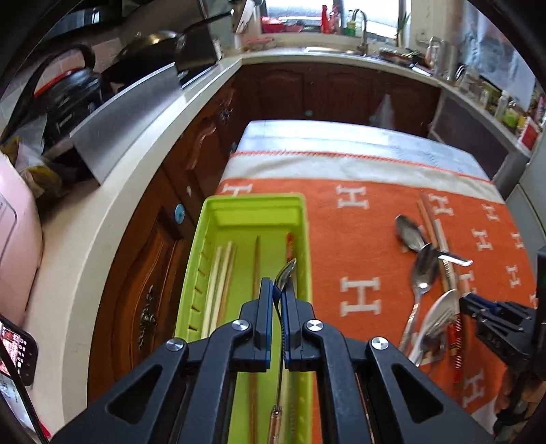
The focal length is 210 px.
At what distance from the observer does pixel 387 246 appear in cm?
24.1

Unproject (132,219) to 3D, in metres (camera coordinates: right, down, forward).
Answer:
(-0.195, -0.017, 0.247)

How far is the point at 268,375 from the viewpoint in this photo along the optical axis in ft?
0.550

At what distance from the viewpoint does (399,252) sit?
0.234m

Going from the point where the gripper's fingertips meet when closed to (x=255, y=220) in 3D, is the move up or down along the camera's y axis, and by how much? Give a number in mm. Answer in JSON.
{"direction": "up", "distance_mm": 48}

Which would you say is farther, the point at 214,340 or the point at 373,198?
the point at 373,198

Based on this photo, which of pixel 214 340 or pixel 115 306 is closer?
pixel 214 340

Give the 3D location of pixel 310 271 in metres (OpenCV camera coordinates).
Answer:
(0.034, 0.036, 0.182)

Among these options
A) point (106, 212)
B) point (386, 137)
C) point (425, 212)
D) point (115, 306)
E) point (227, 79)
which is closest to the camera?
point (106, 212)

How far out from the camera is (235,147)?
78.5cm

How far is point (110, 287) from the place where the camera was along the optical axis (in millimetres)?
196

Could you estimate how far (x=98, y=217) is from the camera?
17.6 cm

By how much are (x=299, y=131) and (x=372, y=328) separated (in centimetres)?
39.9

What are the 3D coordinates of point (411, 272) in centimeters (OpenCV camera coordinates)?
(17.4, 5.0, 21.7)

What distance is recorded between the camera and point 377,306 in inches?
7.86

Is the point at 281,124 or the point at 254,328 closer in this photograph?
the point at 254,328

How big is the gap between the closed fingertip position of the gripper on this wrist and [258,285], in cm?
9.9

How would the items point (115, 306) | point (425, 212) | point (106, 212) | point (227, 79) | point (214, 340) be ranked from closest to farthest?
point (214, 340)
point (106, 212)
point (115, 306)
point (425, 212)
point (227, 79)

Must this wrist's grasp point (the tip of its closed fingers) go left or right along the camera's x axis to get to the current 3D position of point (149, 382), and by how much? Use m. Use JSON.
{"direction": "left", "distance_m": 0.041}

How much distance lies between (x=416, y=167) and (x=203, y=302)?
433mm

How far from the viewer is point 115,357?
0.177 m

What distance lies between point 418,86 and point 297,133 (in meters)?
0.988

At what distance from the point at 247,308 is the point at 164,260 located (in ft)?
1.029

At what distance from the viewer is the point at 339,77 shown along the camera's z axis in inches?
31.14

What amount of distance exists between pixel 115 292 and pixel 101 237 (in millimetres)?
83

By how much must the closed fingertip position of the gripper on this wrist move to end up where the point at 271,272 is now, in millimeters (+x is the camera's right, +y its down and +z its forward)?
(0, 11, 102)

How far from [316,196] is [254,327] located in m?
0.246
